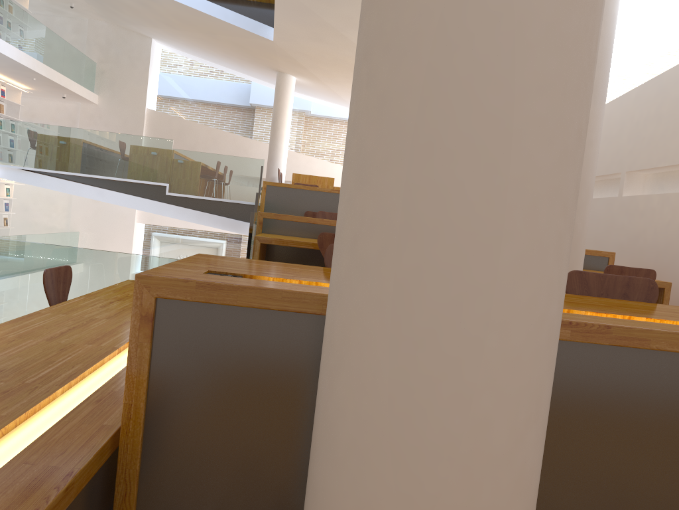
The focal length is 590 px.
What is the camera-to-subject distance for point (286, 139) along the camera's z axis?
12949mm

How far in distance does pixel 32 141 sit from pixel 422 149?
1082 centimetres

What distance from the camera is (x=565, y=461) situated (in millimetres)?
1407

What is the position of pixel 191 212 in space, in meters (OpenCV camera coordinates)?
(-2.61, -0.74, 10.34)

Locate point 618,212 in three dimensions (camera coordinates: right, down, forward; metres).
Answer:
(2.98, -0.46, 6.27)

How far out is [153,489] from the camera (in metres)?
1.36

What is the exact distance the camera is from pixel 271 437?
4.48ft

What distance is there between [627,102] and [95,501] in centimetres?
660

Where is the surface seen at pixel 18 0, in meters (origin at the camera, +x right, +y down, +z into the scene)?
(-7.06, -5.59, 12.93)

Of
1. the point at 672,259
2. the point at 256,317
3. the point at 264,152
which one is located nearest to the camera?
the point at 256,317

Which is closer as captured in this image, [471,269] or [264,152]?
[471,269]

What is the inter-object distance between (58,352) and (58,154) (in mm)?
9270

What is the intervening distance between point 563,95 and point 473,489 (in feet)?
2.06

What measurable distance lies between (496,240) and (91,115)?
49.9 feet

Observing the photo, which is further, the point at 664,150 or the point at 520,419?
the point at 664,150

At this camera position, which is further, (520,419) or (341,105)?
(341,105)

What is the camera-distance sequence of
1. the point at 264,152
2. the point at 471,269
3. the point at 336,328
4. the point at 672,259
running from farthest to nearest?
the point at 264,152 → the point at 672,259 → the point at 336,328 → the point at 471,269

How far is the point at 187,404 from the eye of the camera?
4.43ft

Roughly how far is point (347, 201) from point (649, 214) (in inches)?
219

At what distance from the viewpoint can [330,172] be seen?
1485cm

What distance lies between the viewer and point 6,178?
1014 cm

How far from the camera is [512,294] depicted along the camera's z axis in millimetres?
909

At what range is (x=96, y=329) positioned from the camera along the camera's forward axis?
2393mm
